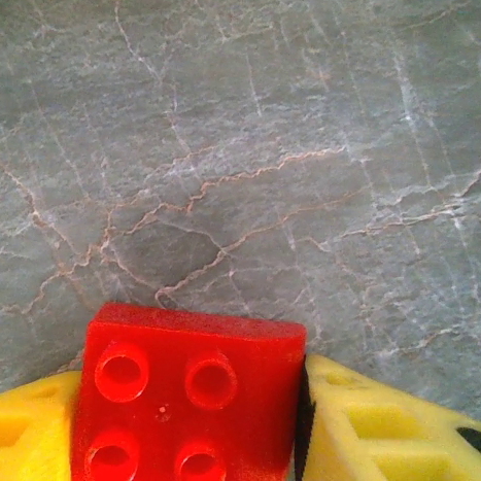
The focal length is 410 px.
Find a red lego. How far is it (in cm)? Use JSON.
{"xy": [187, 393], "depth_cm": 7.5}
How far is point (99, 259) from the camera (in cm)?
9.6
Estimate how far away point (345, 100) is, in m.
0.10
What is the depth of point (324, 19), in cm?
9.9
